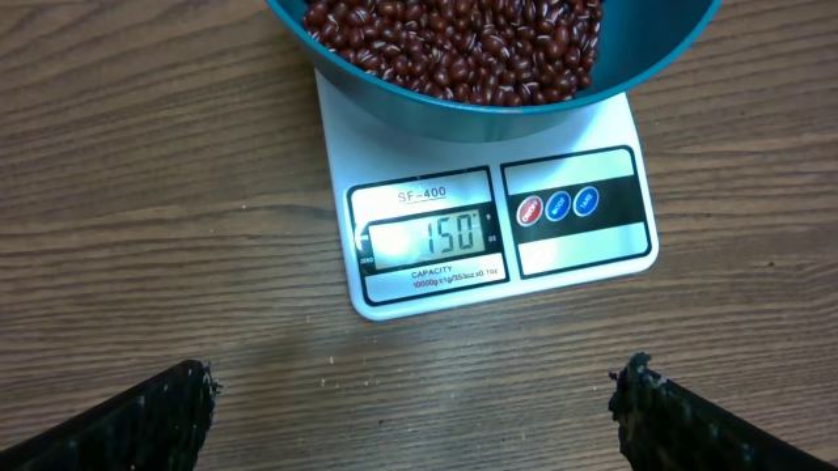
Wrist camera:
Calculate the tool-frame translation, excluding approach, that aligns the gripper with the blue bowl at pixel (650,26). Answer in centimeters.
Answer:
Right by 8.8 cm, up by 7.4 cm
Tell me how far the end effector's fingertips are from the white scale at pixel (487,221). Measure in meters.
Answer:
Around 0.118 m
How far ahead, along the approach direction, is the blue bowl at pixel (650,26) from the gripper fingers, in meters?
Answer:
Around 0.108 m
